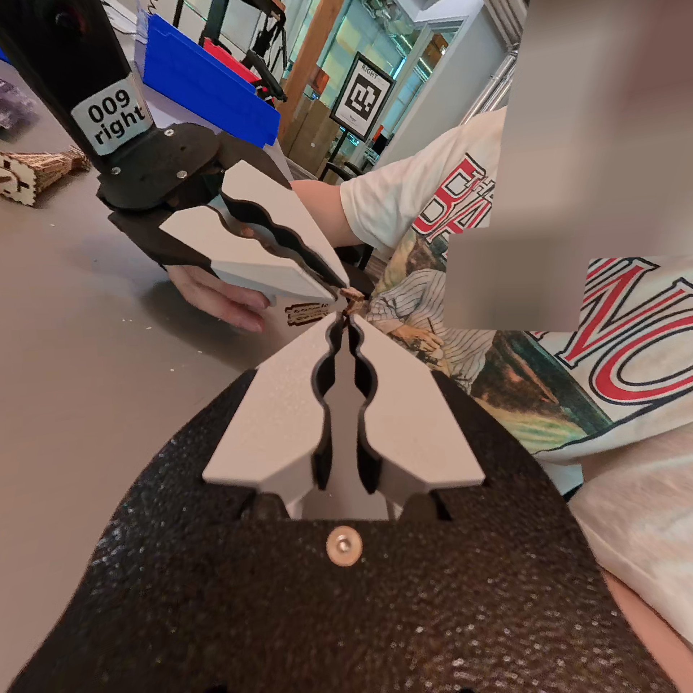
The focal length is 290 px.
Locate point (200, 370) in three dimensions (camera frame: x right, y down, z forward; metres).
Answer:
(-0.095, 0.016, 0.190)

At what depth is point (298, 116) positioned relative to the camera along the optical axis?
443.9 centimetres

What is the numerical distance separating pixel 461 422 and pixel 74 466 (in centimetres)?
15.5

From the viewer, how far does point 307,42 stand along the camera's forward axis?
293.4 cm

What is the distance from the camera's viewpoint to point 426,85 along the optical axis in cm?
326.9

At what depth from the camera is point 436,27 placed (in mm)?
3674

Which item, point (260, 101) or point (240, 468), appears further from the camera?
point (260, 101)

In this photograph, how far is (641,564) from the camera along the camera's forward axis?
204mm

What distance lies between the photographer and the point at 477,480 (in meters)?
0.06

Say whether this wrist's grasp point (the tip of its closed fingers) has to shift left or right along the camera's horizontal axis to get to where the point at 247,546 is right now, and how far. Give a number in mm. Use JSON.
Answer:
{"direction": "left", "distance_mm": 17}

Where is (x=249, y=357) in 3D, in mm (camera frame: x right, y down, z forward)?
(-74, 9, 222)

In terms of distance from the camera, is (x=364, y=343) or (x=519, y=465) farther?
(x=364, y=343)

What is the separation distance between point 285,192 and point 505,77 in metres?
4.55

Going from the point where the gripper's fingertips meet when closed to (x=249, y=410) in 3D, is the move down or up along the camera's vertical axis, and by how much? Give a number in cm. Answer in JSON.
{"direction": "down", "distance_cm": 3.2}

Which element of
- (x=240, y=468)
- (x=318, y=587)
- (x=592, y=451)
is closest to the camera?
(x=318, y=587)

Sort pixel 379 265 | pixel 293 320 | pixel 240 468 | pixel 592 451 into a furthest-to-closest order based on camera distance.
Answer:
1. pixel 379 265
2. pixel 592 451
3. pixel 293 320
4. pixel 240 468

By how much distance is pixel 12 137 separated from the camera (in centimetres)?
24.0

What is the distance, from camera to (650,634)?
17.9cm

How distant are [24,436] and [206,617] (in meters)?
0.14

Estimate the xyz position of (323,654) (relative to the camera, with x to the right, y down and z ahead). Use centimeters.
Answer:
(-0.3, 4.1, 3.9)

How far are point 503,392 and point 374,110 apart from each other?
1.88 meters

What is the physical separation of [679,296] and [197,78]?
0.86m

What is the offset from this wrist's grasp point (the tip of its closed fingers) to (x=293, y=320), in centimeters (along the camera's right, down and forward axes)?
(-2.9, 0.0, 0.9)

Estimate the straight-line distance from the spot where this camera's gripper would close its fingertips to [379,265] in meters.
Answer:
0.84

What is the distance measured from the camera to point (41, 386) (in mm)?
135

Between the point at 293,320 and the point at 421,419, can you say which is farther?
the point at 293,320

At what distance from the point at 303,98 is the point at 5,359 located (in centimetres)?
558.8
